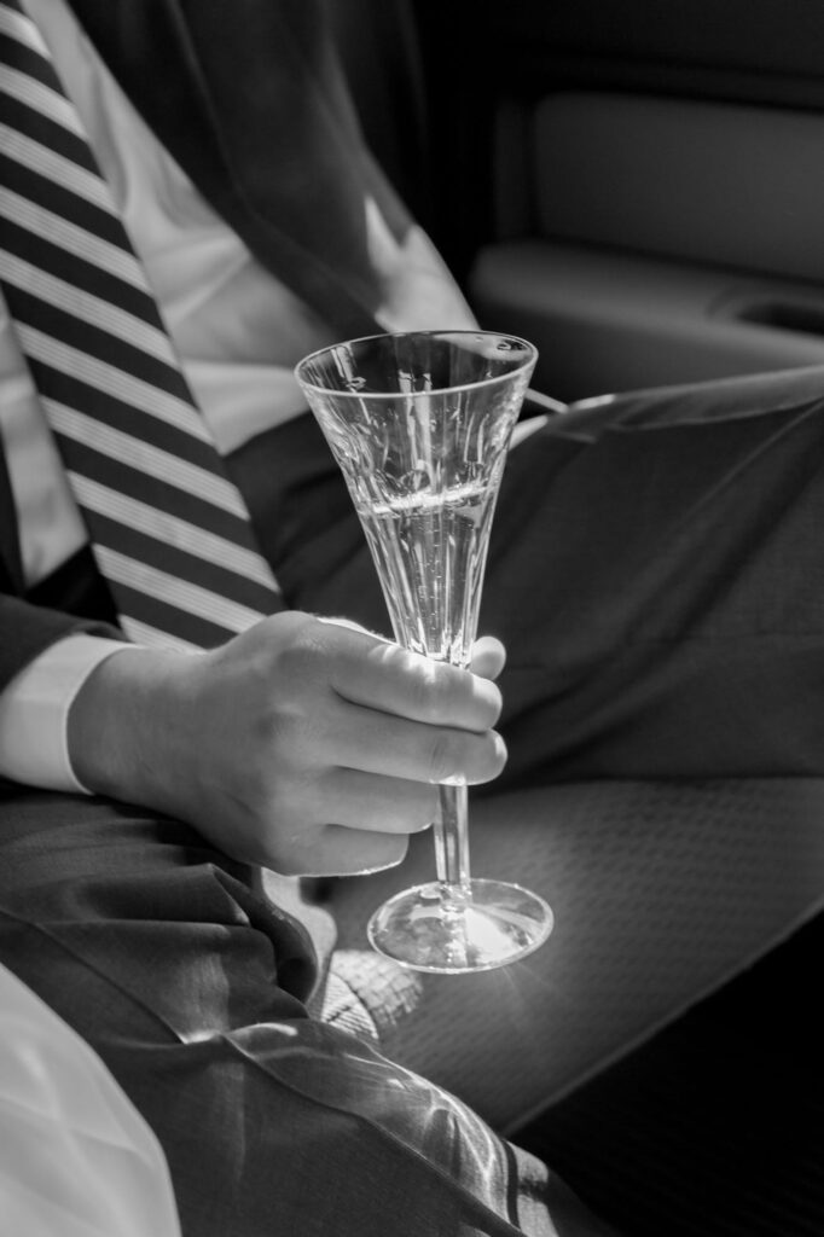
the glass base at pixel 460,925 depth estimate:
83 centimetres
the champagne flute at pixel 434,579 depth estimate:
78 centimetres
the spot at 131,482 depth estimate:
93 centimetres
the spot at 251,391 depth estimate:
99 centimetres
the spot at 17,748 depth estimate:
84 centimetres
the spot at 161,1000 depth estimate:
71 centimetres
